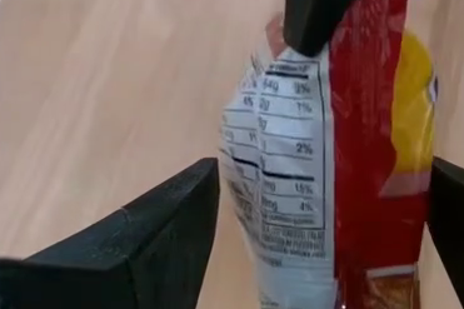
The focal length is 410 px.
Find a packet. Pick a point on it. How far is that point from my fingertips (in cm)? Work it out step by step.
Where the fingertips would meet: at (322, 181), depth: about 11.0 cm
Packet: at (327, 126), depth: about 7.7 cm
Forward = object depth - fingertip depth = 7.7 - 11.0 = -3.3 cm
Right of the fingertips: about -0.2 cm
Down from the fingertips: about -1.6 cm
Total distance = sqrt(forward^2 + right^2 + down^2) = sqrt((-3.3)^2 + (-0.2)^2 + (-1.6)^2) = 3.7 cm
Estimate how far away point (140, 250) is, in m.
0.062
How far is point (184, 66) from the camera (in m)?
0.215
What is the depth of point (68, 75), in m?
0.207
